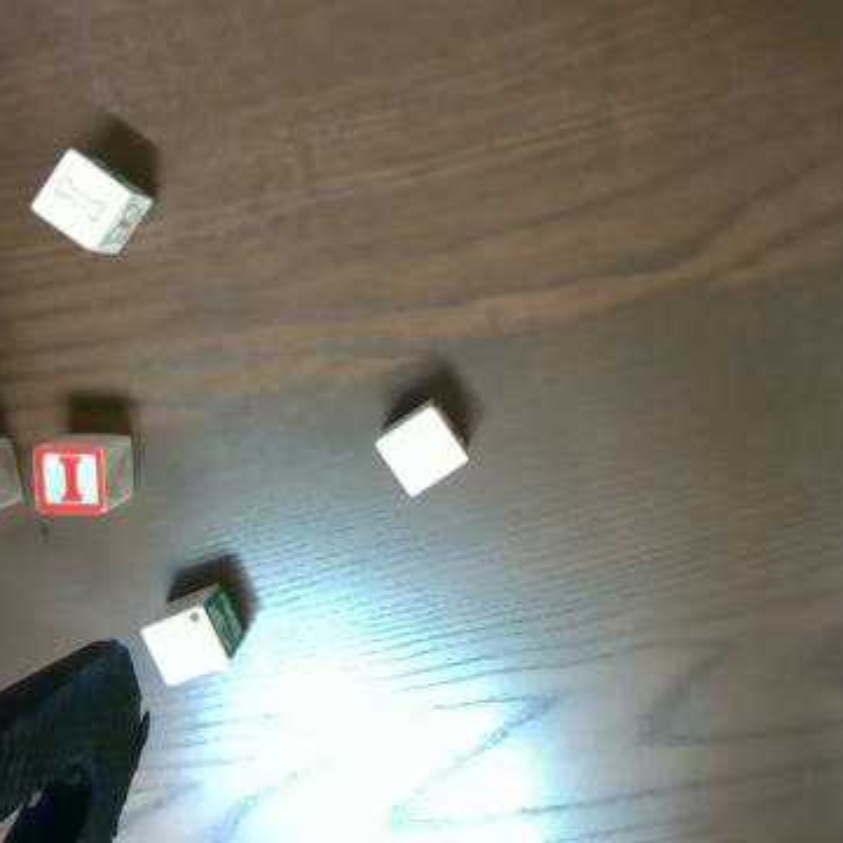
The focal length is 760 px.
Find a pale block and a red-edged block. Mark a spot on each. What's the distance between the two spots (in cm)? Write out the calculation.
Pale block: pixel (422, 448), depth: about 33.3 cm
Red-edged block: pixel (85, 464), depth: about 32.6 cm
Offset across the image: about 14.5 cm
Depth offset = 33.3 - 32.6 = 0.7 cm
Total distance = sqrt(offset across the image^2 + depth offset^2) = sqrt(14.5^2 + 0.7^2) = 14.5 cm
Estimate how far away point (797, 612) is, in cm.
38.3
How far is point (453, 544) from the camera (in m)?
0.371
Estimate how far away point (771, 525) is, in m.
0.376
